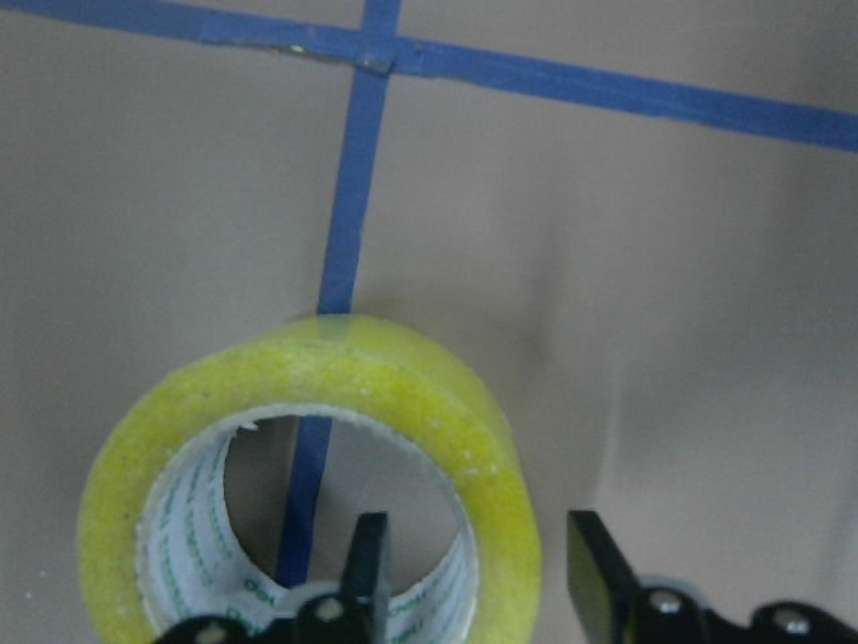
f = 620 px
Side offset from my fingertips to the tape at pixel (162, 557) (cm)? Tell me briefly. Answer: Approximately 8.0 cm to the left.
